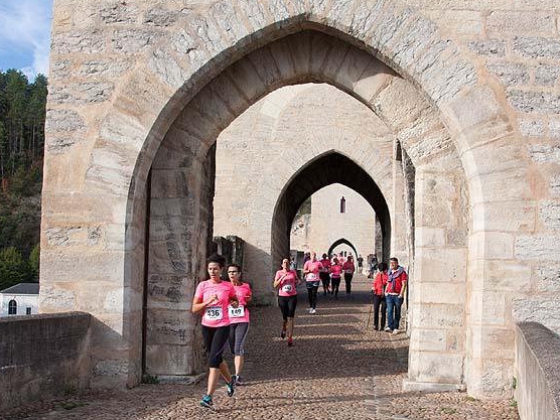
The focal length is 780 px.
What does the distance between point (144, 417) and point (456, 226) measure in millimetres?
3015

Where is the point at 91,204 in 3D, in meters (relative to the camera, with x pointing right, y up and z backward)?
(-1.51, 0.04, -6.22)

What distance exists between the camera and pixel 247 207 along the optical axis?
16901mm

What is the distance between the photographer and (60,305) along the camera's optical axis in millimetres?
6214

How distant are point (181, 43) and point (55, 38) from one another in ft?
3.51

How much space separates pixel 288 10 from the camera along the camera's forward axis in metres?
6.15

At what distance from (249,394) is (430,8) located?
10.9ft

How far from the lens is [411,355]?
653cm

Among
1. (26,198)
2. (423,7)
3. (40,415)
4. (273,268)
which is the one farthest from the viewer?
(26,198)

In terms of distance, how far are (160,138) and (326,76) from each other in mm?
1564

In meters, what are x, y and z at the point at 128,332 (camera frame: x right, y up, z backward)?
(-1.20, -0.98, -6.19)

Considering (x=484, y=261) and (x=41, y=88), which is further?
(x=41, y=88)

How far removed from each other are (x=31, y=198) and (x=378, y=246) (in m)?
52.8

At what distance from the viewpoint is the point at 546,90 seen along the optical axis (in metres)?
5.95

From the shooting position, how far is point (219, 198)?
17.2 meters

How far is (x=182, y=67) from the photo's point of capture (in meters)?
6.20

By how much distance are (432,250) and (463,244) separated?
0.26 meters

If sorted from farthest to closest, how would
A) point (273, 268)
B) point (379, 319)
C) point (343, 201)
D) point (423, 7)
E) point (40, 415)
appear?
point (343, 201) > point (273, 268) > point (379, 319) > point (423, 7) > point (40, 415)

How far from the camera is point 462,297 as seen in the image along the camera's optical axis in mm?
6422

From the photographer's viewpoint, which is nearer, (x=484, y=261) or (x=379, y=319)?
(x=484, y=261)

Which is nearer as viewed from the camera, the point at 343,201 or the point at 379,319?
the point at 379,319

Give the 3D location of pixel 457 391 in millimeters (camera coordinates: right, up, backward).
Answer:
(1421, -1450, -6250)

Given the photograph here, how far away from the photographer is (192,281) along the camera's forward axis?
685cm
